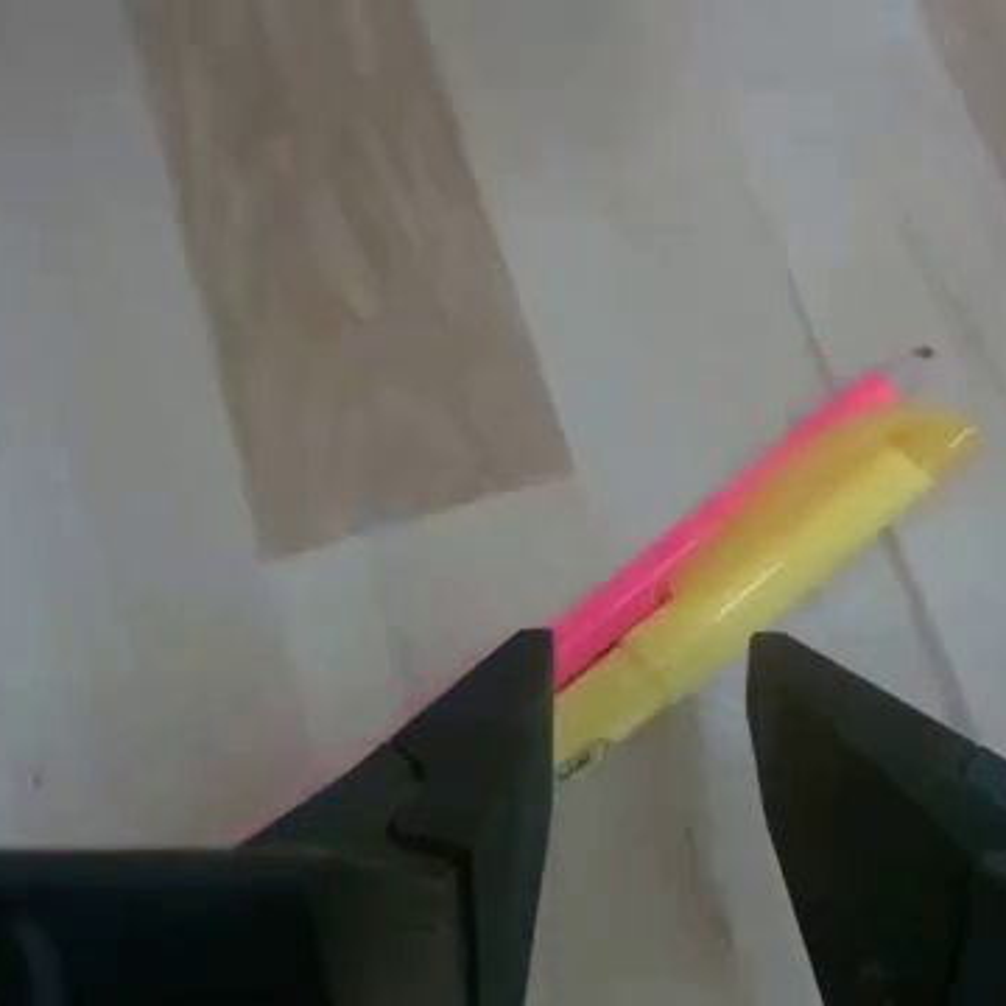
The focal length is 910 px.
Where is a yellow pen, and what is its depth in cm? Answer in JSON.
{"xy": [839, 493], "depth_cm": 13.3}
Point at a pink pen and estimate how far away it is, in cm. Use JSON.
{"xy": [616, 604], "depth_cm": 12.9}
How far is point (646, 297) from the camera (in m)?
0.14
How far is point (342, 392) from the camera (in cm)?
13.6
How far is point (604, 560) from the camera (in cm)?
13.3
